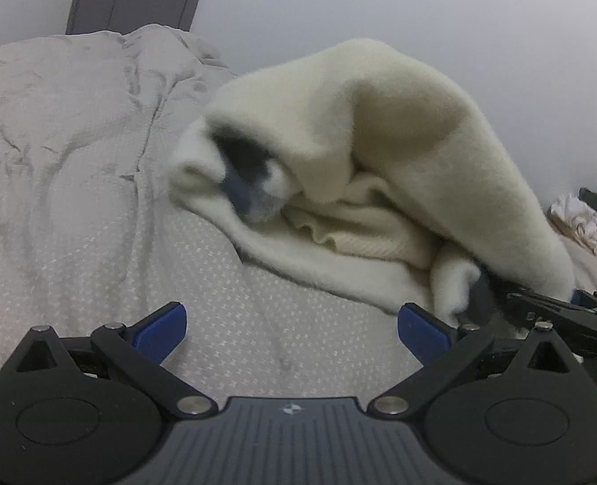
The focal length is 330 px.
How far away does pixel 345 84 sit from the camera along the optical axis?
0.228 metres

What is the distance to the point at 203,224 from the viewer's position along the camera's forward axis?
0.751 feet

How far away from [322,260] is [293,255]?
26 mm

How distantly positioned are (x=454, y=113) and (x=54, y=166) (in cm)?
33.2

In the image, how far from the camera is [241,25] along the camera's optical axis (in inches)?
41.05

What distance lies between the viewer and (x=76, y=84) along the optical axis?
0.354 m

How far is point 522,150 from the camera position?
925 millimetres

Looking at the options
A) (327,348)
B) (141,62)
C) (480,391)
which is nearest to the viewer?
(480,391)

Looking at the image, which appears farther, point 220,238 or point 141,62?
point 141,62

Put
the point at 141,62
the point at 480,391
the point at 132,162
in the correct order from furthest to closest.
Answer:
the point at 141,62 > the point at 132,162 > the point at 480,391

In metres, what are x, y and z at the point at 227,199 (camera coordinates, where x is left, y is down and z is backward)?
(0.054, -0.033, -0.251)

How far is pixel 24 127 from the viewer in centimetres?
25.1

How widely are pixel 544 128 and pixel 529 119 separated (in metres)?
0.066

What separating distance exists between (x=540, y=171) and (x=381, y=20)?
0.751 metres

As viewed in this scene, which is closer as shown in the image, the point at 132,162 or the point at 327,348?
the point at 327,348

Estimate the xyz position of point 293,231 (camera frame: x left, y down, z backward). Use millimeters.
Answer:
(4, -10, -287)

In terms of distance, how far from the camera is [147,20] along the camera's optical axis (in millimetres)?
1130

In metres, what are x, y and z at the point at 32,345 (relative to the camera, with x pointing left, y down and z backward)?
(0.078, 0.031, -0.071)

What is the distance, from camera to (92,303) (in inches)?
5.90

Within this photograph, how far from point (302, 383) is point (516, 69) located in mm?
1150

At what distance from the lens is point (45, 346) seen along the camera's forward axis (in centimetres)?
7.4

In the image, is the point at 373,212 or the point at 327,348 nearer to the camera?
the point at 327,348

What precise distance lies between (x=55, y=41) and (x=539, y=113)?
1414 millimetres
